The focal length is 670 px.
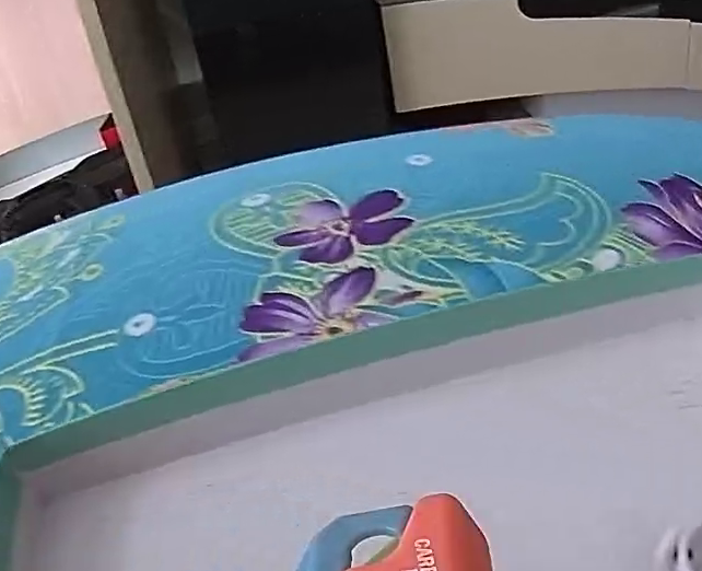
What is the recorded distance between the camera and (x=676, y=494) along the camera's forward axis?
0.595 feet

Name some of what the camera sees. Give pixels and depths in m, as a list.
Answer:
- white tray [493, 438]: 0.212 m

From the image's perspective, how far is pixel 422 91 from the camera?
129.7 centimetres

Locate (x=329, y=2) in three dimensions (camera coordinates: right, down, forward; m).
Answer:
(-0.042, -0.525, 1.152)

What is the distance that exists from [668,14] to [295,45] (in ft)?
2.530

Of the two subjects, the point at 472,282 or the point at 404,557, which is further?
the point at 472,282

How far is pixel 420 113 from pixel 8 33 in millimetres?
875

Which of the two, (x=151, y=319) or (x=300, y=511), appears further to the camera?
(x=151, y=319)

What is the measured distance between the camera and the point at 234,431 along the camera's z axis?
0.752ft

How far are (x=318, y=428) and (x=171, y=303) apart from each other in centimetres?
11.7

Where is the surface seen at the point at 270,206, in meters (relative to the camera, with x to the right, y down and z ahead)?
(-0.043, -0.044, 0.362)

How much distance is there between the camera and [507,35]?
4.070 ft

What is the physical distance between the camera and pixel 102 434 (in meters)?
0.219

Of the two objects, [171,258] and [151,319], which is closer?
[151,319]

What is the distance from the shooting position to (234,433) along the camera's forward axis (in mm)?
230

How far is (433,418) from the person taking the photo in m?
0.224

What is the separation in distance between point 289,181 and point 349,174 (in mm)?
34

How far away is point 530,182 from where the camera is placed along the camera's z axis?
13.51 inches
